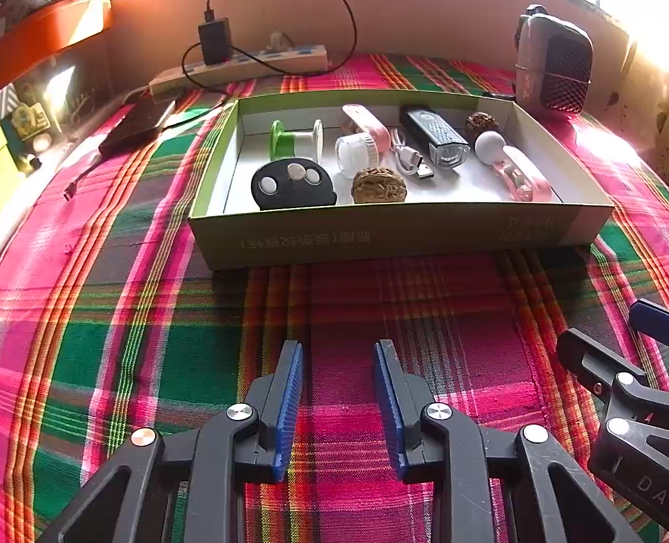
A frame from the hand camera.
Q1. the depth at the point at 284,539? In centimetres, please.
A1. About 8.3 cm

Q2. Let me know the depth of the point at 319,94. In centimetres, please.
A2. About 22.3 cm

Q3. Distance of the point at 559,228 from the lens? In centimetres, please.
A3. About 15.1 cm

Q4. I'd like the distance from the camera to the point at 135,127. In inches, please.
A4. About 10.3 in

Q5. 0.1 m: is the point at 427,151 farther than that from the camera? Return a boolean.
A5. True

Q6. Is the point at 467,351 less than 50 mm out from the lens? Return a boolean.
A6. False

